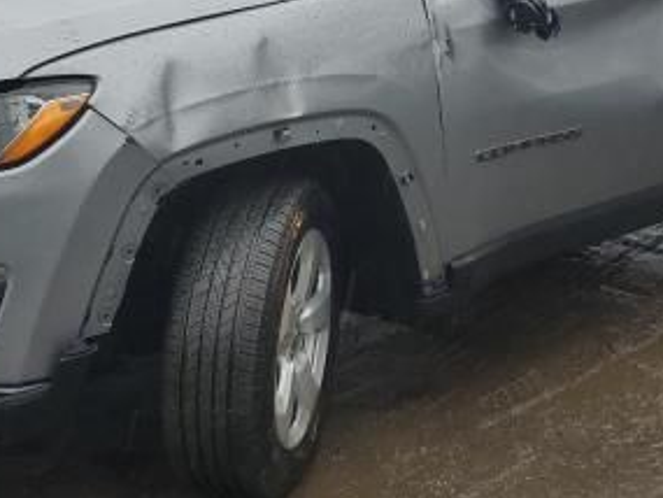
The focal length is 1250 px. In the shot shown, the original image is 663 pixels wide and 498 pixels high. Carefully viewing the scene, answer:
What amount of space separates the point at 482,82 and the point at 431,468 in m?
1.01

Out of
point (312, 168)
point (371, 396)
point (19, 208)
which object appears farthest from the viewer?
point (371, 396)

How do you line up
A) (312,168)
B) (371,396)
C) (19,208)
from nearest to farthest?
(19,208) < (312,168) < (371,396)

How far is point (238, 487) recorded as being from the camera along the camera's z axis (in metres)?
2.93

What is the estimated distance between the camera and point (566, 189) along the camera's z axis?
11.7 ft

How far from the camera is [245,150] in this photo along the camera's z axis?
9.07ft

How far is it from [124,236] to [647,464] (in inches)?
63.1

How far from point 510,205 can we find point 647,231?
2027mm

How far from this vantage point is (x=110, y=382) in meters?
2.78

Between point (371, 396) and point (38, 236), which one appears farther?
point (371, 396)

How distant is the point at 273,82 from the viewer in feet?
9.19

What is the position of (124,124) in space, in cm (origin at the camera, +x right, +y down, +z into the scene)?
(-43, -26, 257)

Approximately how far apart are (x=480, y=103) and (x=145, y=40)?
966 mm

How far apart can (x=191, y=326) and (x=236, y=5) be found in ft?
2.42

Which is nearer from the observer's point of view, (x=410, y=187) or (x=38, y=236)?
(x=38, y=236)

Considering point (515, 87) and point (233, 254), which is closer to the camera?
point (233, 254)

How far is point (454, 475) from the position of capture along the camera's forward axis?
3.29 metres

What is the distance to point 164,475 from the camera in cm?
324

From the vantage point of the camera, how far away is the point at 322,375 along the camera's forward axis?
3.18 meters

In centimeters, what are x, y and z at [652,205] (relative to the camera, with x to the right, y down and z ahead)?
(99, -14, 391)

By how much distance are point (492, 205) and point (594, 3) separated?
69 cm

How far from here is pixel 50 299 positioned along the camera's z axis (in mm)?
2567

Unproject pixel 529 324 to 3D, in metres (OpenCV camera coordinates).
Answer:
(0.67, 0.25, 4.29)
